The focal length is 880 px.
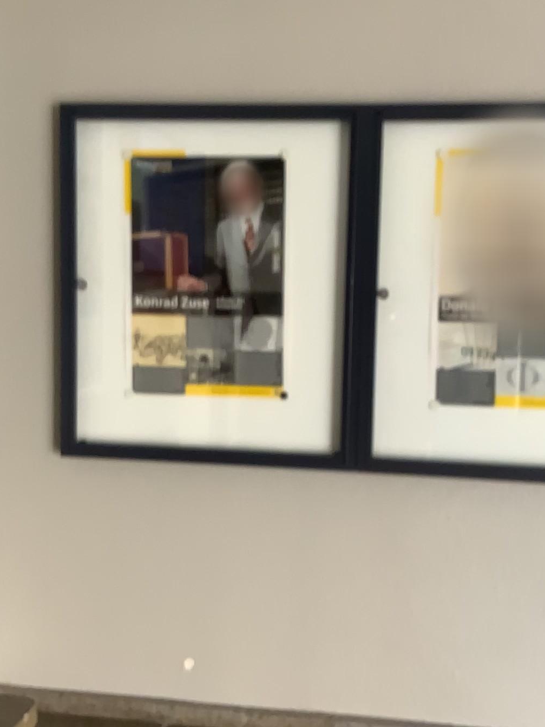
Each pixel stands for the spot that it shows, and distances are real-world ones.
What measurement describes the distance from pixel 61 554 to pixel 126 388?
0.61 meters

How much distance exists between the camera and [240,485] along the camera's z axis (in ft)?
9.34

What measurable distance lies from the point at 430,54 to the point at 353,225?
56cm

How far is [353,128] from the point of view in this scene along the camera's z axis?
2.63 metres

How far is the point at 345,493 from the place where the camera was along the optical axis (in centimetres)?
279

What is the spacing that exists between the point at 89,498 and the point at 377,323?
1118 millimetres

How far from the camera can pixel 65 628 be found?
299 centimetres

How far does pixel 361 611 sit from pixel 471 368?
2.81ft

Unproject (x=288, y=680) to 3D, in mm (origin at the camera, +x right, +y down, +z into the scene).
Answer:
(53, 1036, 2880)

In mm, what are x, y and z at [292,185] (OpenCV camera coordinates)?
(62, -553, 2727)

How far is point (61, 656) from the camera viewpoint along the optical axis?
118 inches

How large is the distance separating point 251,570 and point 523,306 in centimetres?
120

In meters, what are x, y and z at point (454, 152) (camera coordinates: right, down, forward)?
(0.55, -0.63, 2.63)

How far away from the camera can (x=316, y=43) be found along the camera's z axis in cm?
267

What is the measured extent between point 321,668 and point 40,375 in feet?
4.34

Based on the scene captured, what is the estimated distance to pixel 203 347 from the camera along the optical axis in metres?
2.82

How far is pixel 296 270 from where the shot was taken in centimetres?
275

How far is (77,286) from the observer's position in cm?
283
